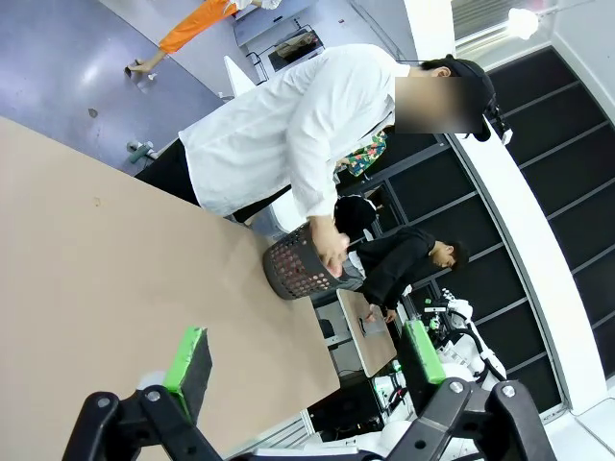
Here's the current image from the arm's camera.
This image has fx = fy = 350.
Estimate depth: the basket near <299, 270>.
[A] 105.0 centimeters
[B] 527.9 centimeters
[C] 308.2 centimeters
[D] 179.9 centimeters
A
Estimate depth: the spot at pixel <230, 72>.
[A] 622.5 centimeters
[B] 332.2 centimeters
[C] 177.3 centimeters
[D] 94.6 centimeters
C
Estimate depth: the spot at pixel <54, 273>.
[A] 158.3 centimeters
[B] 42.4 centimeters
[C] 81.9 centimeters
B
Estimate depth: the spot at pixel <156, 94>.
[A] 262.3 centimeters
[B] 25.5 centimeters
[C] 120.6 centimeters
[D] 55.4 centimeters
A
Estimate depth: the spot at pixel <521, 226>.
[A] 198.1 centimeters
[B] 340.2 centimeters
B
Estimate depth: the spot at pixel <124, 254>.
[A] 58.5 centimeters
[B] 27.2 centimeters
A
